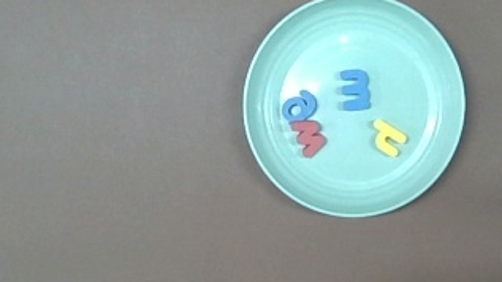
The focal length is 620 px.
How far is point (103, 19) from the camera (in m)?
0.575
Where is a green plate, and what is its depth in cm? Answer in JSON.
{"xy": [355, 70], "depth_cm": 56.6}
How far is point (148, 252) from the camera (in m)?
0.607
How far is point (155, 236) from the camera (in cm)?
60.4
